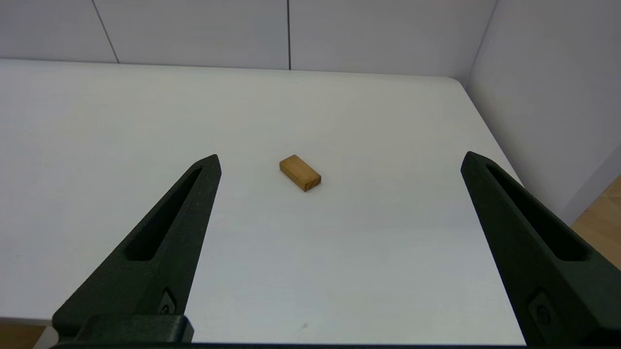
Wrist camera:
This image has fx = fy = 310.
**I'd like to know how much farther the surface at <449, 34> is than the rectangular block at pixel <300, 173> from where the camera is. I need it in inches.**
8.7

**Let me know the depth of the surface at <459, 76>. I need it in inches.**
28.0

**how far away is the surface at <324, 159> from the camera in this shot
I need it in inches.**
18.8

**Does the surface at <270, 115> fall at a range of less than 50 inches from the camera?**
Yep.

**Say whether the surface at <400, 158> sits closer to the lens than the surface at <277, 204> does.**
Nope.

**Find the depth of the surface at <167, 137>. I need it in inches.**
20.3

